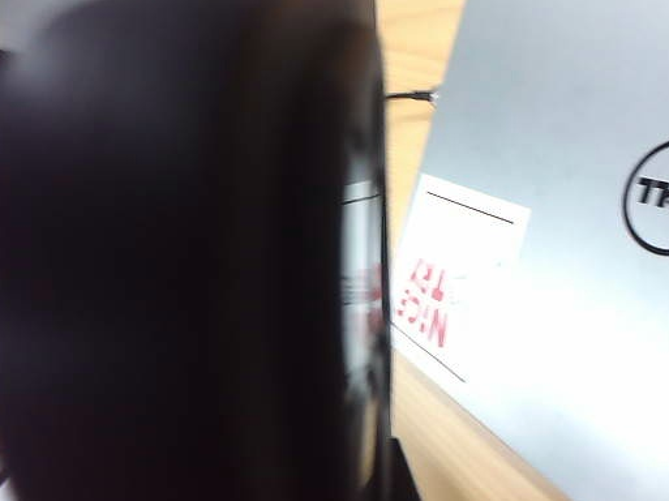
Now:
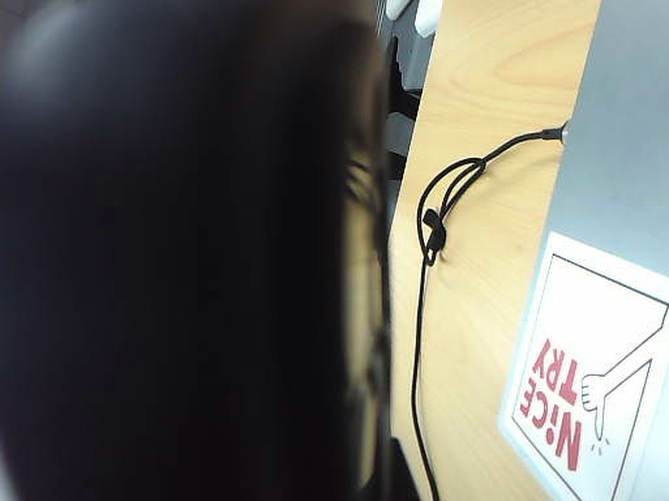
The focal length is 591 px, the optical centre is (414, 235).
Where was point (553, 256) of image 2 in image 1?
[427, 193]
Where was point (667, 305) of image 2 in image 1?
[512, 224]
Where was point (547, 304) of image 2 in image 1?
[420, 231]
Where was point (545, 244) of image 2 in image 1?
[417, 185]
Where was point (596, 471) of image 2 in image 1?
[459, 344]
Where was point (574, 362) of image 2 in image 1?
[443, 270]
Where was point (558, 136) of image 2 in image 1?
[428, 98]
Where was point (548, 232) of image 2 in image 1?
[420, 176]
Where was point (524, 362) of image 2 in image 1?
[401, 277]
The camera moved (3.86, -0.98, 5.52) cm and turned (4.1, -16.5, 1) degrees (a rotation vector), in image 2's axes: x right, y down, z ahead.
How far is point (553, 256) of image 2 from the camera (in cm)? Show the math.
Match in image 1: (427, 193)
Lens distortion: small
Corrected for the turn = (427, 193) rotated by (-4.1, 16.5, -1) degrees = (603, 233)
Shift in x = 603 - 553 = 50 px
Pixels from centre = 603 - 414 = 189 px
Depth = (focal length * move right - pixels from centre * move ahead) / shift = (591 * 3.86 - 189 * 5.52) / 50 = (2281.26 - 1043.28) / 50 = 1237.98 / 50 = 24.8 cm
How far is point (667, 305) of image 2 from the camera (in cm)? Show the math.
Match in image 1: (512, 224)
Lens distortion: small
Corrected for the turn = (512, 224) rotated by (-4.1, 16.5, -1) degrees = (702, 264)
Shift in y = 264 - 305 = -41 px
Pixels from centre = 264 - 235 = 29 px
Depth = (focal length * move down - pixels from centre * move ahead) / shift = (591 * (-0.98) - 29 * 5.52) / (-41) = (-579.18 - 160.08) / (-41) = -739.26 / (-41) = 18.0 cm
